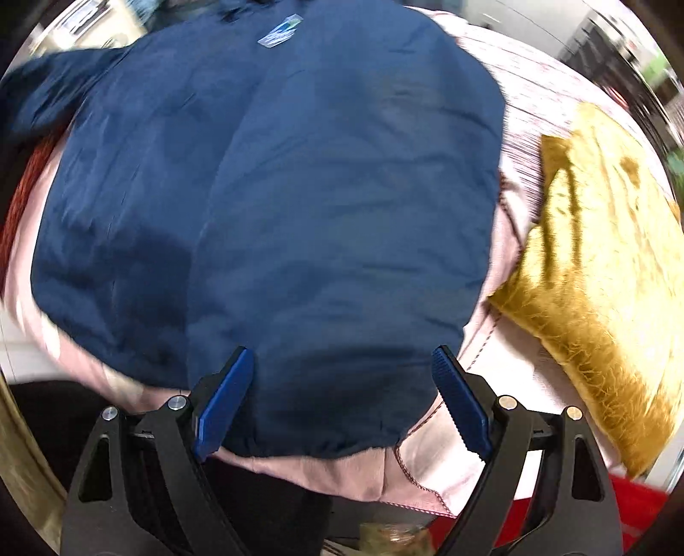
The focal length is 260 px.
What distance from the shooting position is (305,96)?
154 millimetres

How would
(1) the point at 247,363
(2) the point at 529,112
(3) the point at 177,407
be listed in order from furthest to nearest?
(2) the point at 529,112
(1) the point at 247,363
(3) the point at 177,407

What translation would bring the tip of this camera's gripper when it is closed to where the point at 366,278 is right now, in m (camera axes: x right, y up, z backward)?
(0.013, 0.036, -0.011)

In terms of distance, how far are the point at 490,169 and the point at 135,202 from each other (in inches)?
10.69

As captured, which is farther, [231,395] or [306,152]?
[306,152]

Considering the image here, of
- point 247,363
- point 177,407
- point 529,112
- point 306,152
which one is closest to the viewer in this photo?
point 177,407

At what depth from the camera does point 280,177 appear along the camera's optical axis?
150mm

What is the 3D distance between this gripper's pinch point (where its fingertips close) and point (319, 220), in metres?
0.072

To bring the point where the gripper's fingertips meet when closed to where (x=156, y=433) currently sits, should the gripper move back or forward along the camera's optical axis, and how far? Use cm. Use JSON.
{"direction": "back", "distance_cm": 7.6}

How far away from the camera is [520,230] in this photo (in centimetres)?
18.6

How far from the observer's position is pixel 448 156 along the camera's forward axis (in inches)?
6.16

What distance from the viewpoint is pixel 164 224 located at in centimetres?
15.4

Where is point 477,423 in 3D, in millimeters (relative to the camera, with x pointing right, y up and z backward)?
(44, -46, -67)

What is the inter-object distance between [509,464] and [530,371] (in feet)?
0.537

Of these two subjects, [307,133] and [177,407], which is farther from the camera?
[307,133]

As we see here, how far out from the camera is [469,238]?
0.154m

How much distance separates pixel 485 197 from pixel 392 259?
88 millimetres

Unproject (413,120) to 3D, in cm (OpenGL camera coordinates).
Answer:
(5.1, 11.0, -15.6)

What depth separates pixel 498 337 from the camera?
18.0 cm

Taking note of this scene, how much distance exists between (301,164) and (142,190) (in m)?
0.136

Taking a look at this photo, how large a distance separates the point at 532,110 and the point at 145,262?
0.448m

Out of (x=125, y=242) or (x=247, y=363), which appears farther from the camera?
(x=125, y=242)

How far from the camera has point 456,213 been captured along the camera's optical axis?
0.505 ft

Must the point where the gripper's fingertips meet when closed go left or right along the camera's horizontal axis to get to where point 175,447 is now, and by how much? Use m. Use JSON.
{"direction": "left", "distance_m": 0.046}

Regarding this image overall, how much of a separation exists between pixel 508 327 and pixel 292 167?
0.650 feet

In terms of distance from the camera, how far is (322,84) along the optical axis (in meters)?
0.156

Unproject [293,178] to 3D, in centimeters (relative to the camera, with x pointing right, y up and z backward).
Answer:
(-2.8, 6.0, -15.0)
